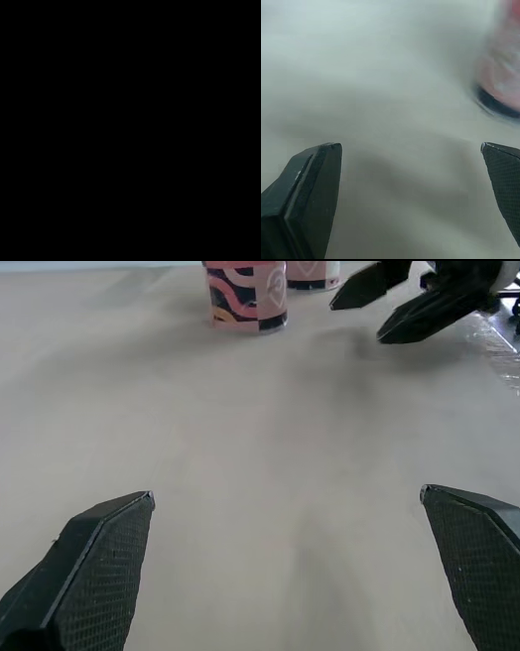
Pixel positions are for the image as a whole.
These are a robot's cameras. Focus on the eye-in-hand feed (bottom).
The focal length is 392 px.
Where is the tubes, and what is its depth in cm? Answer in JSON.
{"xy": [246, 282], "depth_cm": 30.9}
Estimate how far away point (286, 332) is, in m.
0.342
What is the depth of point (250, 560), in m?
0.147
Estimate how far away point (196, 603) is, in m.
0.130
